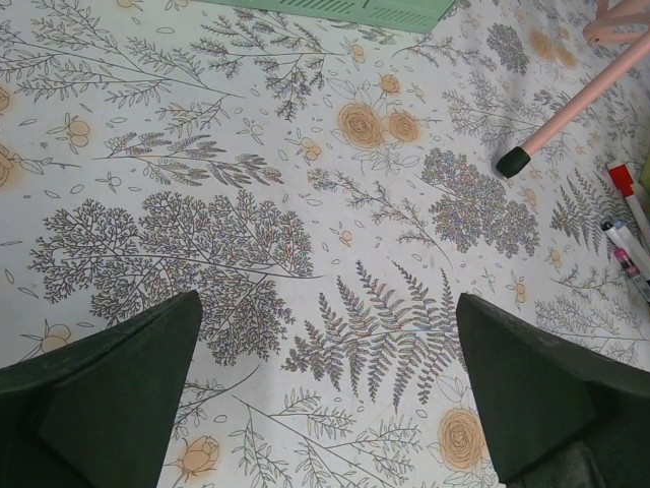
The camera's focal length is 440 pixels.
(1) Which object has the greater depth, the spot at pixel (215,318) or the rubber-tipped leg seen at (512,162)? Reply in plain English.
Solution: Comparing how far the spot at pixel (215,318) and the rubber-tipped leg seen at (512,162) are from the camera, the farther is the rubber-tipped leg seen at (512,162).
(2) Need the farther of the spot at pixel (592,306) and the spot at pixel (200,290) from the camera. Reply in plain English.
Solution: For the spot at pixel (592,306) versus the spot at pixel (200,290), the deeper object is the spot at pixel (592,306).
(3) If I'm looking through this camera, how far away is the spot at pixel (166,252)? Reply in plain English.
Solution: The image puts the spot at pixel (166,252) at a depth of 9.9 in.
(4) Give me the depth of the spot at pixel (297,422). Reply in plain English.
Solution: The spot at pixel (297,422) has a depth from the camera of 10.0 in.
